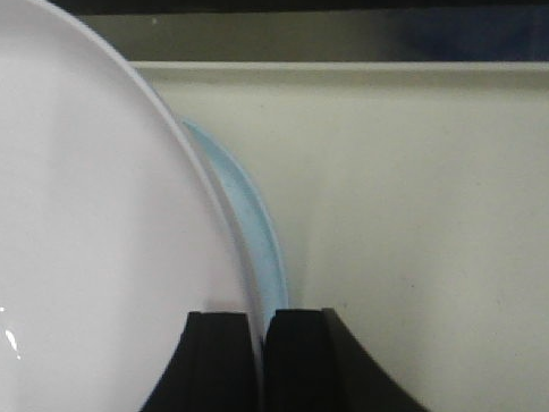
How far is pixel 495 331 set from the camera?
6.99 inches

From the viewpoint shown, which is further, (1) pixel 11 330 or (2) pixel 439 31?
(2) pixel 439 31

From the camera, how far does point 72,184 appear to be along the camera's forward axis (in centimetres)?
14.7

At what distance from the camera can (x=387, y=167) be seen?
0.203 meters

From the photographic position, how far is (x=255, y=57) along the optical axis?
0.242m

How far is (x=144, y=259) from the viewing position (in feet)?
0.463

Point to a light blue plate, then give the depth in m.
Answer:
(255,236), 0.207 m

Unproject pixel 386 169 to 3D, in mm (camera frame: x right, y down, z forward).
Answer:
(40, -13, 203)

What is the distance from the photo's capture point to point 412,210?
0.196m

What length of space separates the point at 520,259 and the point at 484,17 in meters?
0.090

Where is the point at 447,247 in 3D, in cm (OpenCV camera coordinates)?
(5.8, 1.4, 18.9)

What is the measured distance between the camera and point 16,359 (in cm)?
15.4

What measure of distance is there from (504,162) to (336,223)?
60 millimetres

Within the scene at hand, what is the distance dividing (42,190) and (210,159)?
0.253 feet

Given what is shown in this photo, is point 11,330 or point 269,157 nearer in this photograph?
point 11,330

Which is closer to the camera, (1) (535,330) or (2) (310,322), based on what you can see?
(2) (310,322)

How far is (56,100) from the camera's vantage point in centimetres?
14.6

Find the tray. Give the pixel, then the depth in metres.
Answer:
(442, 236), 0.191 metres

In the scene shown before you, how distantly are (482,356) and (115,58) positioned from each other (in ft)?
0.454
